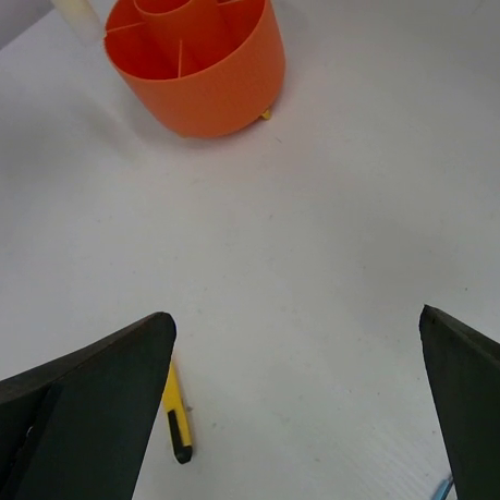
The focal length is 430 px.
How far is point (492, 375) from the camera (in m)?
0.09
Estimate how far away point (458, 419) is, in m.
0.11
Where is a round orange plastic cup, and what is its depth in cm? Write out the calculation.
Pixel: (180, 62)
Edges: (116, 68), (284, 68)
Span in pixels = 284 - 116 = 168 px
Real span ~ 14.4 cm
Depth = focal length * real span / span in pixels = 430 * 14.4 / 168 = 36.9 cm
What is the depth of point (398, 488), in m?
0.29
